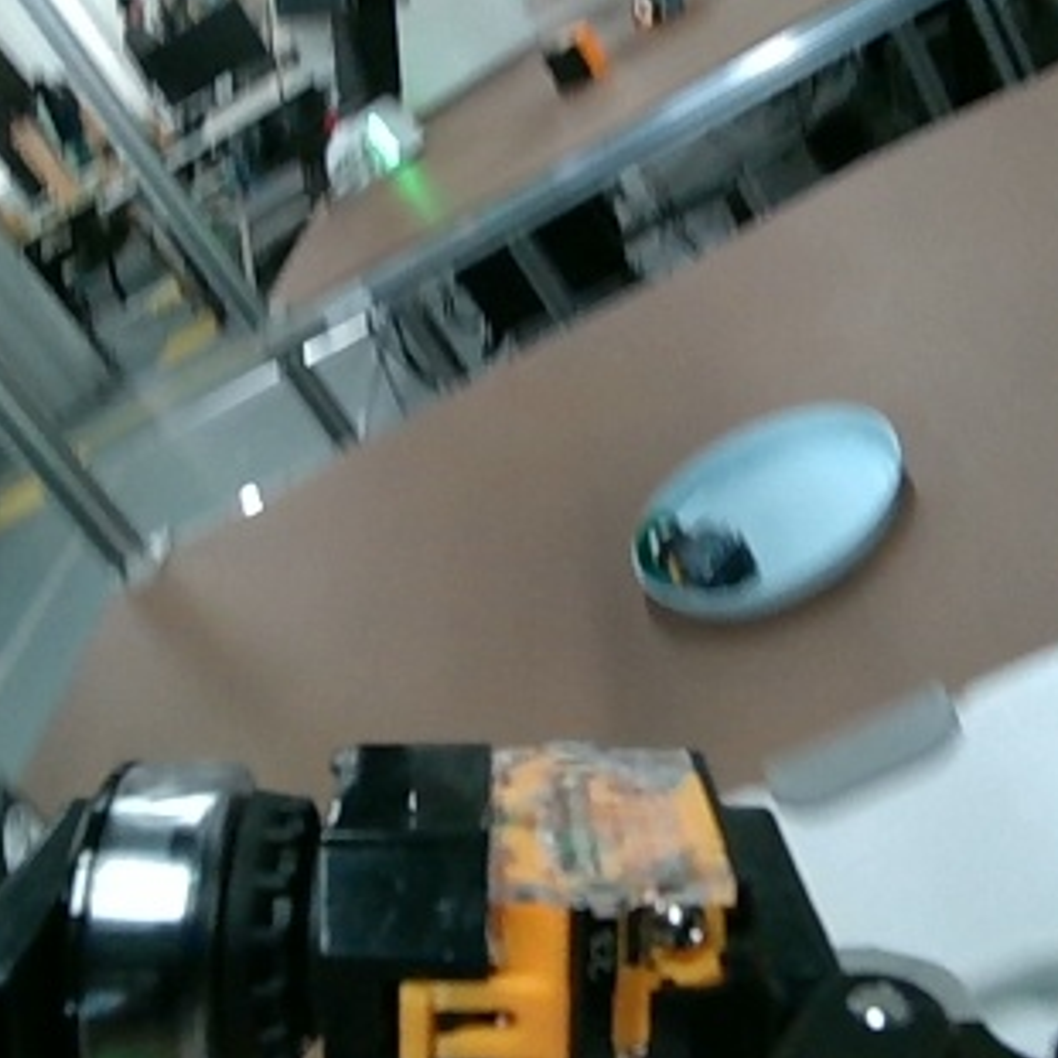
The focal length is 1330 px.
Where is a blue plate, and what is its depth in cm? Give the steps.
Position in the image: (807, 482)
Edge pixels: (639, 580), (898, 450)
Apparent size = √((898 − 639)² + (580 − 450)²) = 290 px
Actual size ≈ 18.4 cm
Depth = focal length × actual size / apparent size = 1330 × 18.4 / 290 = 84.4 cm
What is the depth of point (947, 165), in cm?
119.3
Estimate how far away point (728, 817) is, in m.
0.15
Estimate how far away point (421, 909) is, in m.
0.12
